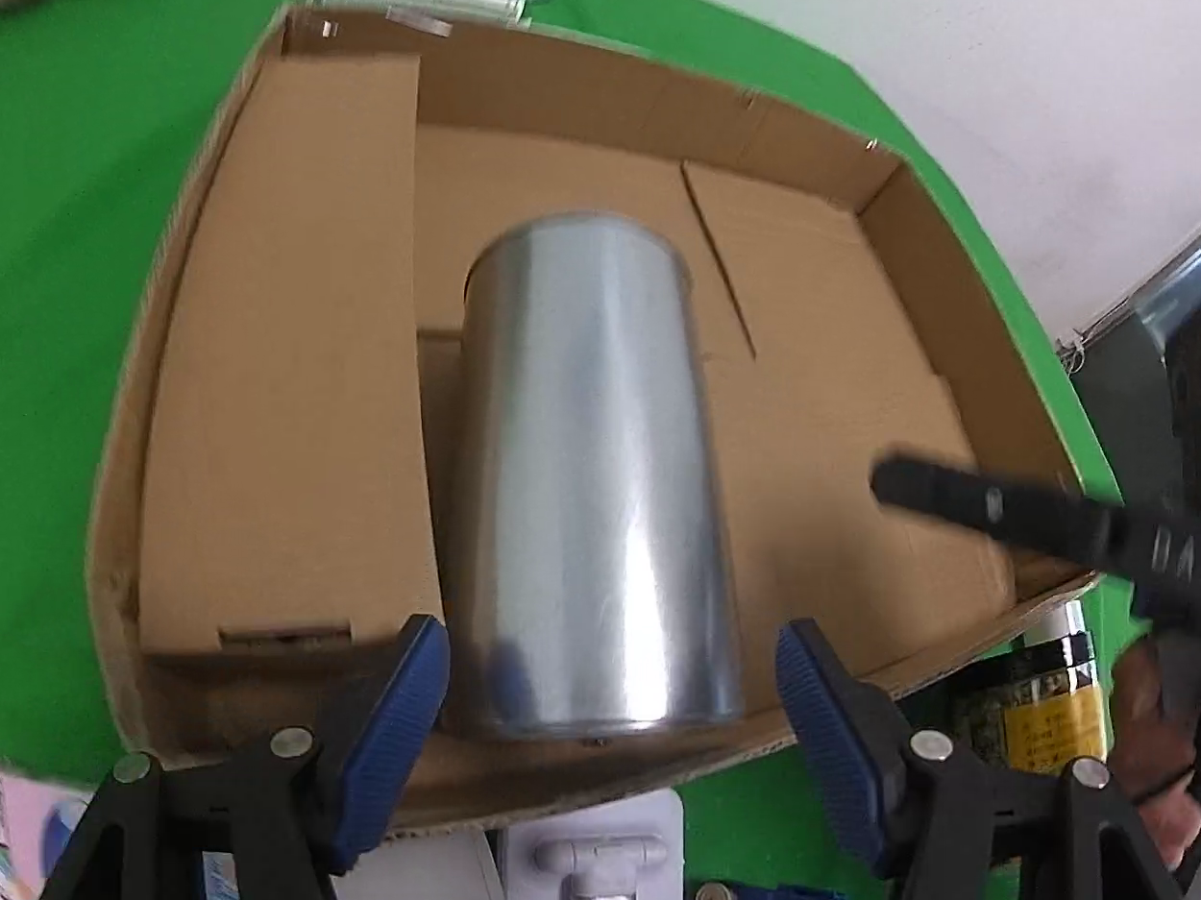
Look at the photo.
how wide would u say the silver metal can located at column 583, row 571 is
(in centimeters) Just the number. 6.9
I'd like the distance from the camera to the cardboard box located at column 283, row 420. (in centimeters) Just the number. 13.9
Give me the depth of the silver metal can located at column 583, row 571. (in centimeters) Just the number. 13.1
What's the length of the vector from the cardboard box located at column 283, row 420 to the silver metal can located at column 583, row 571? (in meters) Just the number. 0.088
